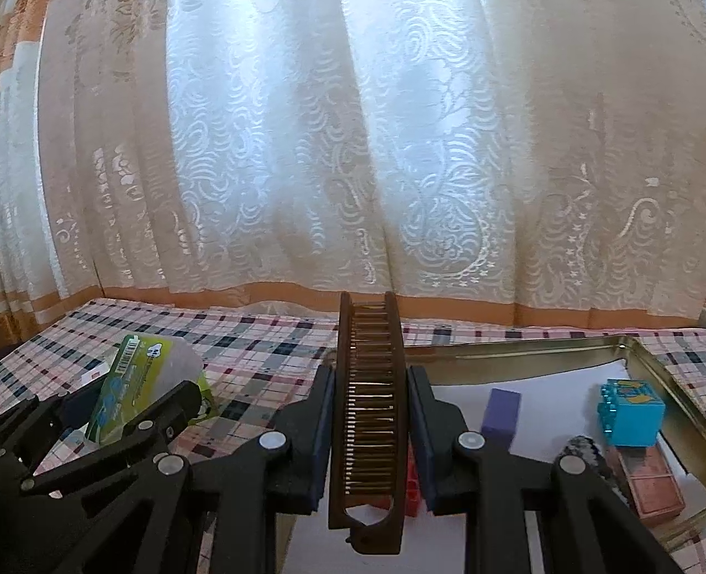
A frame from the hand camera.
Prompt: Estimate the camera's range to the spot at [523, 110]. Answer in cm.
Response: 29.0

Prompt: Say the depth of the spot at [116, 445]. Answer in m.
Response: 0.096

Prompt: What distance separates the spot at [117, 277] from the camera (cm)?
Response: 53.9

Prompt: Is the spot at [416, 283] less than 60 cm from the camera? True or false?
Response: True.

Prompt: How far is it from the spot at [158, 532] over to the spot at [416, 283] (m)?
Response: 0.378

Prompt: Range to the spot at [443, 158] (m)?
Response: 0.321

